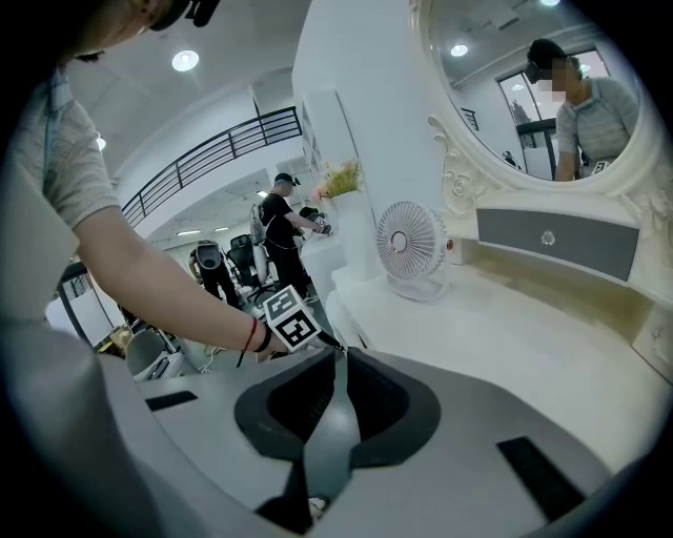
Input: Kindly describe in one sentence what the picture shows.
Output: A wide-angle view from a gripper shows a person's arm beside a white vanity table in a bright indoor space, with other people working in the background.
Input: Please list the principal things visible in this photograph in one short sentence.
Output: A fan, a vase of flowers, a white dressing table with a mirror, several people, a railing and a gripper are in view.
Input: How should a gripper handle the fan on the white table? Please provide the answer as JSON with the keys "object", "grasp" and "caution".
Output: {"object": "fan", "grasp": "Hold it by its stand or base and lift it steadily.", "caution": "Avoid pressing on the grille or inserting the fingers near the blades."}
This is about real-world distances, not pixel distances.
Input: How far would I have to move to get from pixel (299,303) to pixel (238,148) in a straight line?
Output: 4.08 metres.
Input: Let me know the depth of the railed balcony @ (220,146).
Output: 2.45 metres.
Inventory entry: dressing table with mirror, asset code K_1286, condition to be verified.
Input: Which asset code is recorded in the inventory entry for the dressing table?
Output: The asset code is K_1286.
